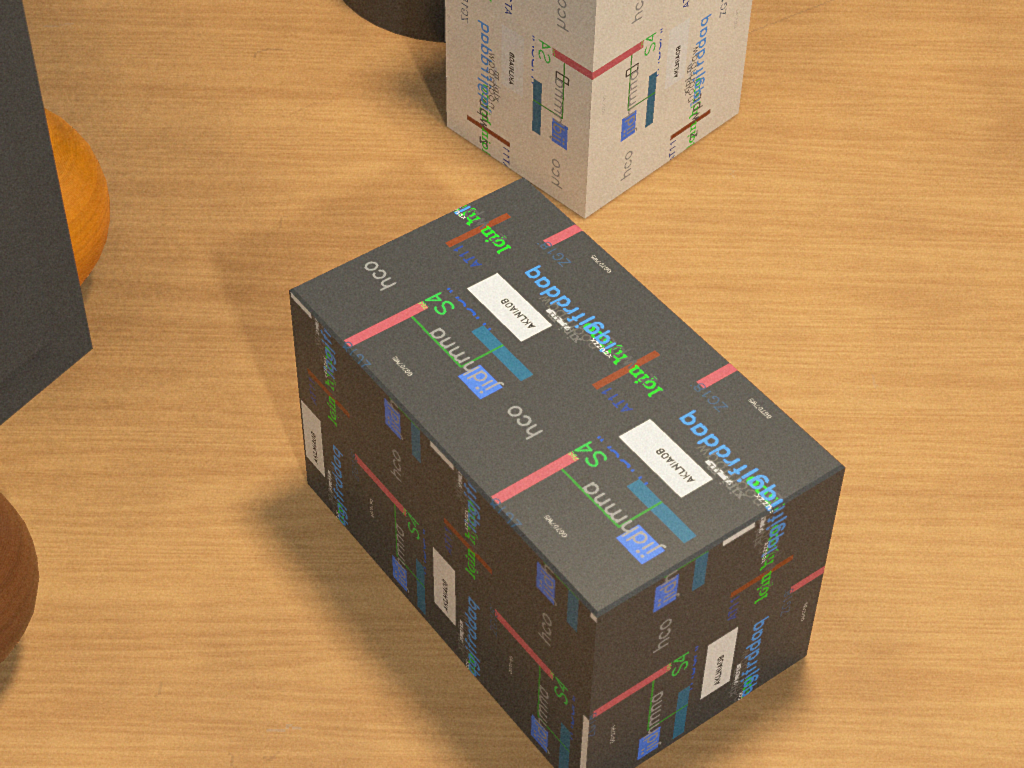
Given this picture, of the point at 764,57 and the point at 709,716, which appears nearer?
the point at 709,716

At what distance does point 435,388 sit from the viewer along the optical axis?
0.456 metres

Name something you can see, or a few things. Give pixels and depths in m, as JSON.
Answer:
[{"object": "box", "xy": [562, 477], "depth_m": 0.438}]

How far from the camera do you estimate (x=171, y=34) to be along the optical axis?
66.3 cm

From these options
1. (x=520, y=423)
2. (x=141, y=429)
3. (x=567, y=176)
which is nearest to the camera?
(x=520, y=423)

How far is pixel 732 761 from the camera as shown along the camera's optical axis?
0.475 metres

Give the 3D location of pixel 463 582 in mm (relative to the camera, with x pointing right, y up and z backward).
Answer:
(-11, -46, -468)

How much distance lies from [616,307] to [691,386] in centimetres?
3.0

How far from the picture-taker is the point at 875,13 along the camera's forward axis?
0.675 metres

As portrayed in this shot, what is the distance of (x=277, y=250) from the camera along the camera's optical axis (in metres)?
0.593

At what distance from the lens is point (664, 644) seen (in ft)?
1.448

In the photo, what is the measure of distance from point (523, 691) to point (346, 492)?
2.96 inches

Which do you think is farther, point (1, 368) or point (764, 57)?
point (764, 57)

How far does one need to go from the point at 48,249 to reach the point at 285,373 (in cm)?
18.3

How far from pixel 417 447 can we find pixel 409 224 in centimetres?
16.0

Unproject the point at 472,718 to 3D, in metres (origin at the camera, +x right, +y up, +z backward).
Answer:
(-0.010, -0.081, -0.483)

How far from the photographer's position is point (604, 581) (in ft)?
1.376

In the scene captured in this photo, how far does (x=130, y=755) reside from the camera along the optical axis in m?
0.474
